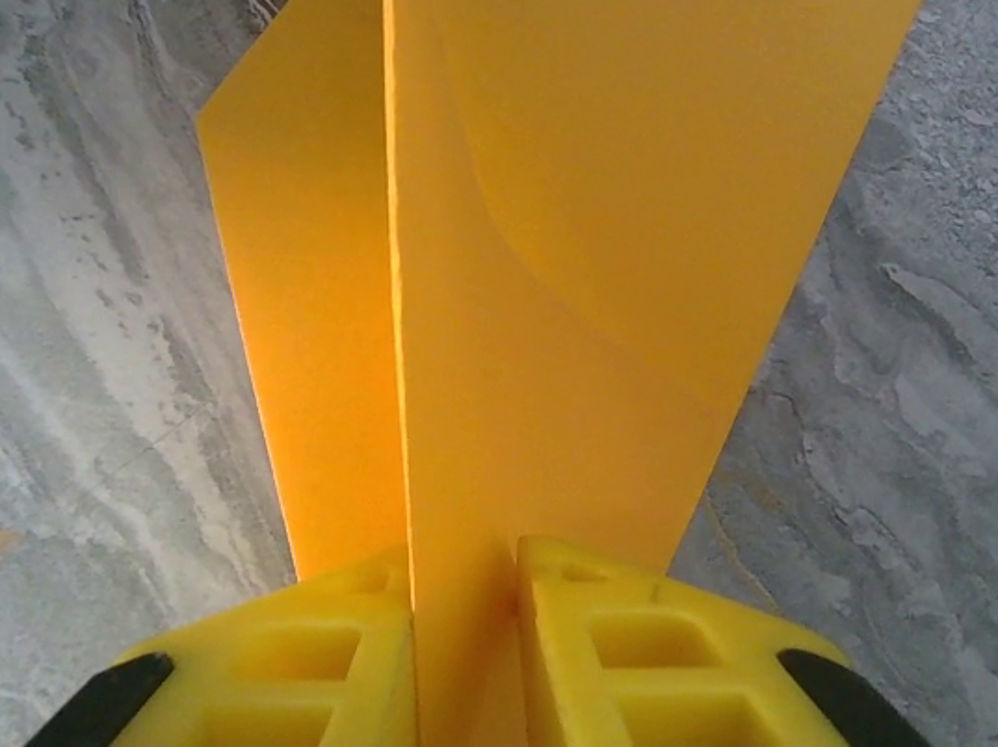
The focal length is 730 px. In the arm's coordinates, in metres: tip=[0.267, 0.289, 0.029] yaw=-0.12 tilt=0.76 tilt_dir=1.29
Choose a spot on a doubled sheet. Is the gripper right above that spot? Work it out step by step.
Doubled sheet: at (578, 171)
Where the gripper would land: (477, 576)
Offset right in the image ≈ 0.019 m
Offset up in the image ≈ 0.061 m
Image right, in the arm's axes = (cos(yaw), sin(yaw)) = (cos(-0.12), sin(-0.12)) = (0.993, -0.120)
Image up, in the arm's axes = (-sin(yaw), cos(yaw)) = (0.120, 0.993)
Move = offset right × image right + offset up × image up = 0.019 × (0.993, -0.120) + 0.061 × (0.120, 0.993) = (0.026, 0.058) m
New position = tip + move = (0.267, 0.289) + (0.026, 0.058) = (0.293, 0.347) m
Length of the move = √(0.026² + 0.058²) = 0.064 m
Lined up (within 0.02 m)? 0.064 ≥ 0.02, so no
